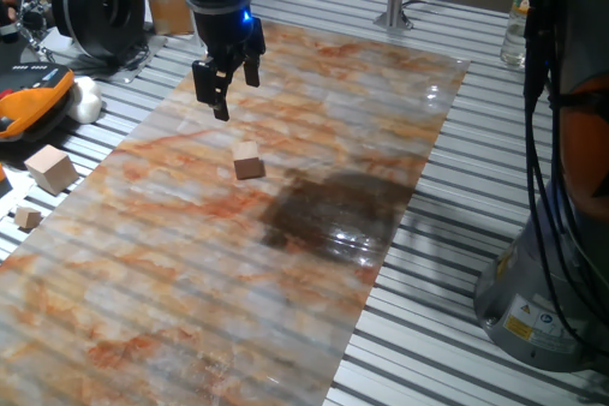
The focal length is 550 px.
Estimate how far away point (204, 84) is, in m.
0.734
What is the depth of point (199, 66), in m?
0.720
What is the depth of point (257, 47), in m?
0.829
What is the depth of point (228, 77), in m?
0.757
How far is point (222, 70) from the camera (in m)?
0.758
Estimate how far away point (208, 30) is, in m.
0.711
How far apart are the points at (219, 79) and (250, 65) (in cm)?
8.8
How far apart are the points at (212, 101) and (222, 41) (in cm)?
8.0
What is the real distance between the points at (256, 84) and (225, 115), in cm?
9.2
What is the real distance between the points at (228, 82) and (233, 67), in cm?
2.1
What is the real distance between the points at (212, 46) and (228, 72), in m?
0.043
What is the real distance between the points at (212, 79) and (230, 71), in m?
0.037
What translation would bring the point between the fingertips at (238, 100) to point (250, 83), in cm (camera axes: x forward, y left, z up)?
2.5, -1.5, 3.1
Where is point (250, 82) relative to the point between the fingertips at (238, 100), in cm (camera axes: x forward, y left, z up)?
2.3, -1.6, 3.3
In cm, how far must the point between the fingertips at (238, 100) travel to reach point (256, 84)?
4.3
